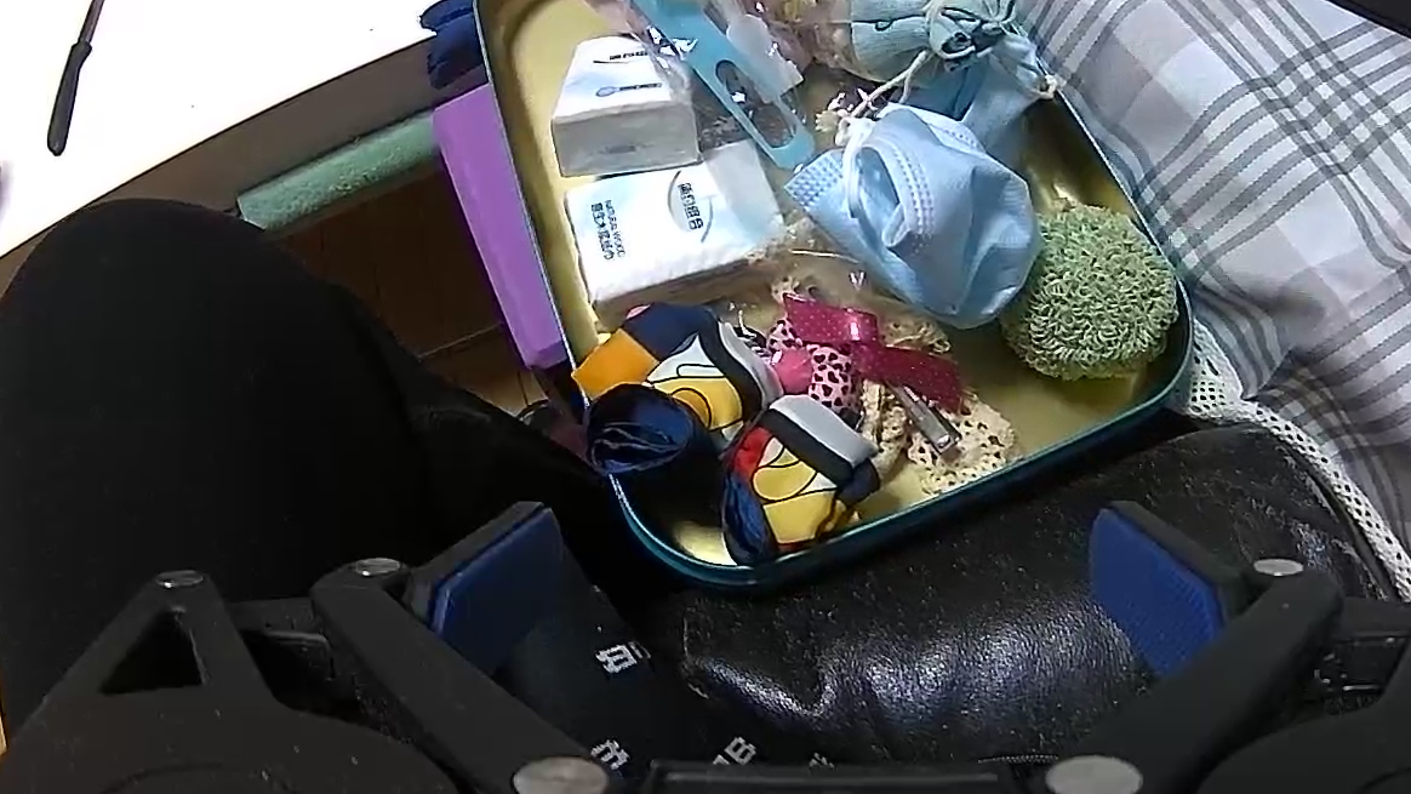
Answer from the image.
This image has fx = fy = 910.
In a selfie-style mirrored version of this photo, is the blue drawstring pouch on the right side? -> No
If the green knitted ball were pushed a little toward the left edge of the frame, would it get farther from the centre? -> No
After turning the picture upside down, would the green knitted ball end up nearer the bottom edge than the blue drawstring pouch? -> No
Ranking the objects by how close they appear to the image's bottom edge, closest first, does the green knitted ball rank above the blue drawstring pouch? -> Yes
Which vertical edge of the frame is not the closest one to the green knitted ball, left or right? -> Left
